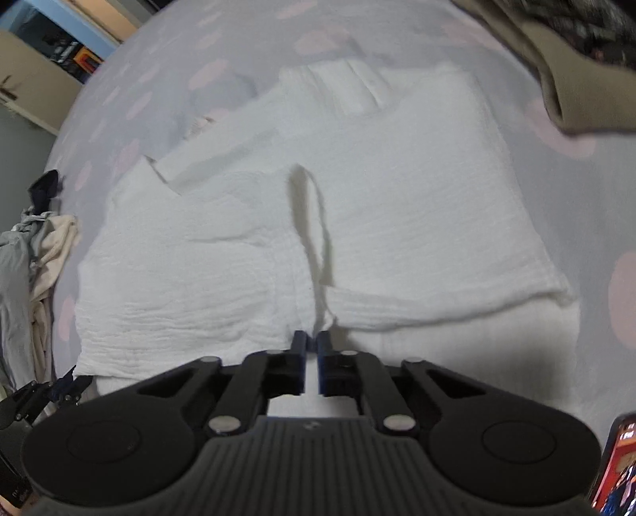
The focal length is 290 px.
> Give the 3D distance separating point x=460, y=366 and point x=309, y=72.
The 3D distance between point x=460, y=366 and point x=309, y=72 comes to 0.276 m.
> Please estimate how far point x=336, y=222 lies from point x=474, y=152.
Measured point to point, point x=336, y=222 and point x=474, y=152 are 0.103 m apart.
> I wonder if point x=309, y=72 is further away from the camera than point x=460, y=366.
Yes
